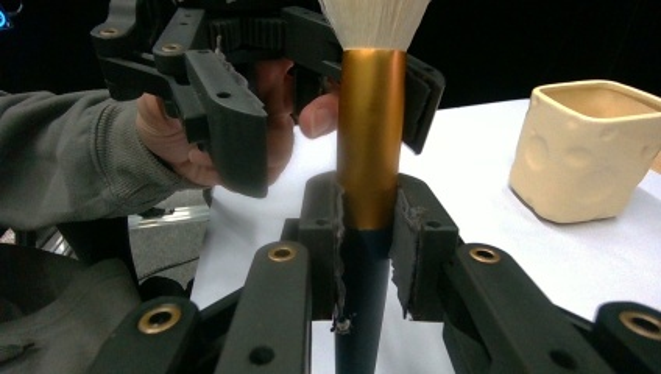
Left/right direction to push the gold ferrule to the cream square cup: right.
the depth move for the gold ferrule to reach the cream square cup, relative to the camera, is farther
